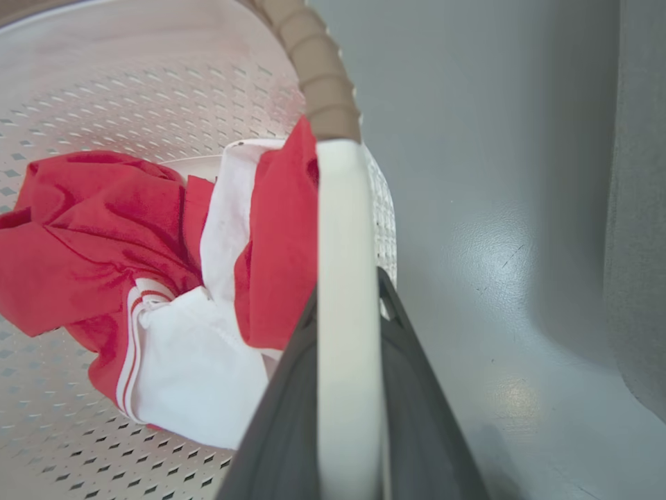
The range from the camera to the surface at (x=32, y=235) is 17.2 centimetres.
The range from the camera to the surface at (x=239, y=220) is 18.1 centimetres.
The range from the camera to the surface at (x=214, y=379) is 17.9 centimetres.
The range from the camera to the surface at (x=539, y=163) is 24.0 centimetres.
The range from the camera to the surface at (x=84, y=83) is 16.9 centimetres.
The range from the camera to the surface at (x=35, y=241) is 17.3 centimetres.
